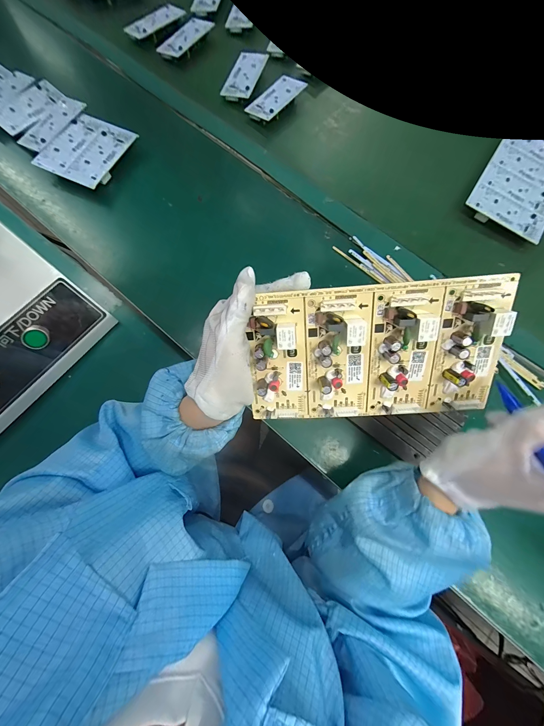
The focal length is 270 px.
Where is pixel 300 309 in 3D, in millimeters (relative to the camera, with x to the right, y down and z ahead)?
(24, -46, 225)

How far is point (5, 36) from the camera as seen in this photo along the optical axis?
0.748m

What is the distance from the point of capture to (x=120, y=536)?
0.188 metres

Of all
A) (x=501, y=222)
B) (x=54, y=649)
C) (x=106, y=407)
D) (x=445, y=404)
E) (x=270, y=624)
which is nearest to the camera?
(x=54, y=649)

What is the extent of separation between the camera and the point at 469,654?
0.812 meters

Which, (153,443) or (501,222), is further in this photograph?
(501,222)

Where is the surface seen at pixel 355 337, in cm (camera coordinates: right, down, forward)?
(6.8, -2.1, 21.7)

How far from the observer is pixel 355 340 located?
0.218m

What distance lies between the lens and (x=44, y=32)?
0.783 metres

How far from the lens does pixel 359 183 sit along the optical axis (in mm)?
440

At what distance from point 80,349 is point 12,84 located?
0.492m

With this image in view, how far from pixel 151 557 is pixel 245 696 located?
94 millimetres

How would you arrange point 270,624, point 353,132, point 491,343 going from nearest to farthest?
1. point 270,624
2. point 491,343
3. point 353,132

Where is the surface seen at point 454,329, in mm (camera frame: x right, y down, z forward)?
(154, -29, 226)

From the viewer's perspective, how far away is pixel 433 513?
22.7 centimetres

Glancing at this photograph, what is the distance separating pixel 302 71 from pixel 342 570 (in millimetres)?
794

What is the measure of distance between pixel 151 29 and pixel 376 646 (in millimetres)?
971

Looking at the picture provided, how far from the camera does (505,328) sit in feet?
0.684

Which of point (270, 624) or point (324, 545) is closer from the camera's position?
point (270, 624)

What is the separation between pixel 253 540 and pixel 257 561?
23 mm

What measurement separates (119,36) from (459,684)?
106.7 cm

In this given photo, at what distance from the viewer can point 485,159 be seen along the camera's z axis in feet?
1.426

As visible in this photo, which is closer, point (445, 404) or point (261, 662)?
point (261, 662)
